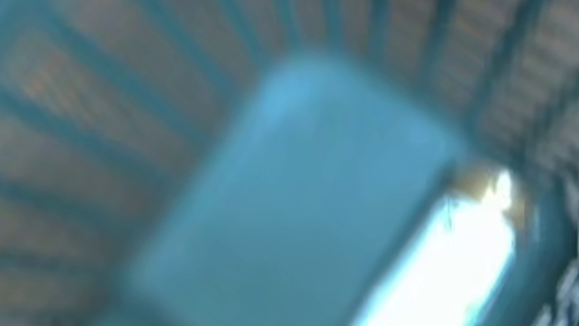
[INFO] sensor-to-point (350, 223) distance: 401 mm
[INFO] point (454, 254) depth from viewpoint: 385 mm
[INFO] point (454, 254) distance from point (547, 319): 63 mm
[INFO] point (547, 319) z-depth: 350 mm
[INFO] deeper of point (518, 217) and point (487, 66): point (518, 217)
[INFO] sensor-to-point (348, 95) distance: 415 mm
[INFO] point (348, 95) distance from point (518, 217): 134 mm
